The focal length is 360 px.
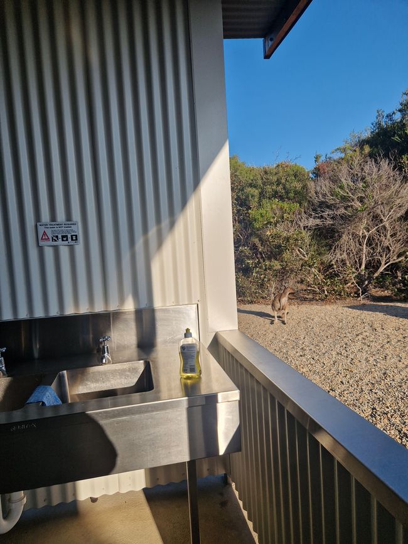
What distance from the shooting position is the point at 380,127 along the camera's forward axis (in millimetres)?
8586

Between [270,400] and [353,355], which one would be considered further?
[353,355]

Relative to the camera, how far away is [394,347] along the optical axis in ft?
15.1

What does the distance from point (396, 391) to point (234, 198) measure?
5.55 m

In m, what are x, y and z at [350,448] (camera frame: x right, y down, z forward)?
(0.27, 0.32, 0.66)

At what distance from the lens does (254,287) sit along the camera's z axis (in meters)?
7.41

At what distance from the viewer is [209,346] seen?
1879 mm

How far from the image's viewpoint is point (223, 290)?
1865mm

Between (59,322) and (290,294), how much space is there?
5.99 m

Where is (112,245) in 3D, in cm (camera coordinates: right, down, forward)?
(-44, -13, 176)

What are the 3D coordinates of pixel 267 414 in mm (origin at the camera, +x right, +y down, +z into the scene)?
(205, 459, 1166)

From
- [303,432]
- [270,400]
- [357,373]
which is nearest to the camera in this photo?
[303,432]

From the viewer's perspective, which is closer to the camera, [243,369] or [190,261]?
[243,369]

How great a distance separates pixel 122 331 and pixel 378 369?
3531 mm

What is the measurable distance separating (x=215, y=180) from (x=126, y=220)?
49 centimetres

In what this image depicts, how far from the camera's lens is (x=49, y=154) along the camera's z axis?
5.53ft

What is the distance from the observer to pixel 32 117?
1666 millimetres

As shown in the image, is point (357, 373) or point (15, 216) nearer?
point (15, 216)

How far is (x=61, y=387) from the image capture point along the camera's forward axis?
144 centimetres

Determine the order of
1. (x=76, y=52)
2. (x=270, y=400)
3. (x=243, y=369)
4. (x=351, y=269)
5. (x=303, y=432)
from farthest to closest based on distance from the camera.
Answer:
1. (x=351, y=269)
2. (x=76, y=52)
3. (x=243, y=369)
4. (x=270, y=400)
5. (x=303, y=432)

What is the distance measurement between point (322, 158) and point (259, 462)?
8522mm

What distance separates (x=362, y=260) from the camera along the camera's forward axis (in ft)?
23.7

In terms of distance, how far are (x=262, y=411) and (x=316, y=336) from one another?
14.7ft
